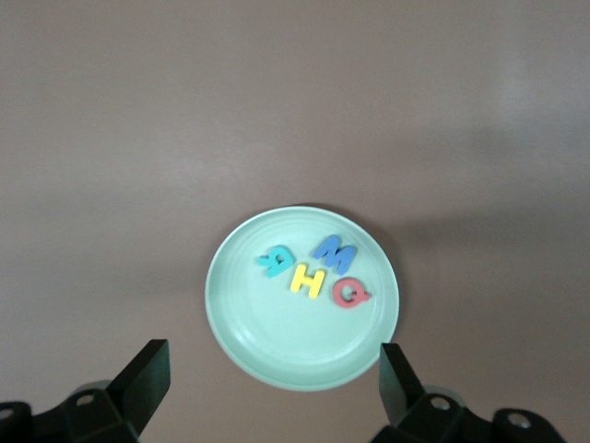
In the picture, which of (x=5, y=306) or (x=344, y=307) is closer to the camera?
(x=344, y=307)

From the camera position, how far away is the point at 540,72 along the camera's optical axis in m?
0.329

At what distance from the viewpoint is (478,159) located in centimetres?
34.8

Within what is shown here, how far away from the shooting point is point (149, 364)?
132 millimetres

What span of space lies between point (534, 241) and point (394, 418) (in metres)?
0.311

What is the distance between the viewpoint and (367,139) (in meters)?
0.356

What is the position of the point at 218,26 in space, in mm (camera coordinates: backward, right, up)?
(-353, -79, 198)

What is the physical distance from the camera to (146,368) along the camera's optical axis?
0.129m

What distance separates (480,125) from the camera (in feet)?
1.125

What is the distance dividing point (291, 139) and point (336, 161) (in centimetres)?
5.0

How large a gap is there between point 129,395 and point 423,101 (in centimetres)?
33.8

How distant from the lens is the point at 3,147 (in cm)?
39.9

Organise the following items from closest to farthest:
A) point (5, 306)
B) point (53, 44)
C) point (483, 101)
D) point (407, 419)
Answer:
point (407, 419) < point (483, 101) < point (53, 44) < point (5, 306)

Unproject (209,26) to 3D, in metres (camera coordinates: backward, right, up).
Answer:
(-0.354, -0.088, 0.199)

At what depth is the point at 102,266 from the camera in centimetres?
41.2

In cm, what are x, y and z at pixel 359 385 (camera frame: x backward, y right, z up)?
(-40.4, 7.1, -18.2)

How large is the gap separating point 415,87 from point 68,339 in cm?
48.8

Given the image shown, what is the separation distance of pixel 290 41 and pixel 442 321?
0.328 m

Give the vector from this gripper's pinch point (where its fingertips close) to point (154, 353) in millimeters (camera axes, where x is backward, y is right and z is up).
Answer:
(25, -46, 12)

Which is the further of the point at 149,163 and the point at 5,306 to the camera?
the point at 5,306

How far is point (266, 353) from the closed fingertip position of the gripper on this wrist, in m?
0.249

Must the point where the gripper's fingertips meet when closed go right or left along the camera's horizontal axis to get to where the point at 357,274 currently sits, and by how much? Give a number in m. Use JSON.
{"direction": "right", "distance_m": 0.072}

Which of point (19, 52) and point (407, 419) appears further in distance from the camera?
point (19, 52)

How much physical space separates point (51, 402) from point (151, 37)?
18.09 inches

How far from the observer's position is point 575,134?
0.335 m

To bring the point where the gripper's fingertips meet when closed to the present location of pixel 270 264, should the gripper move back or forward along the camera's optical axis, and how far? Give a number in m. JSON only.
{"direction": "forward", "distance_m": 0.214}

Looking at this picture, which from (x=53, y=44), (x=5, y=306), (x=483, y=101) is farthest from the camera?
(x=5, y=306)
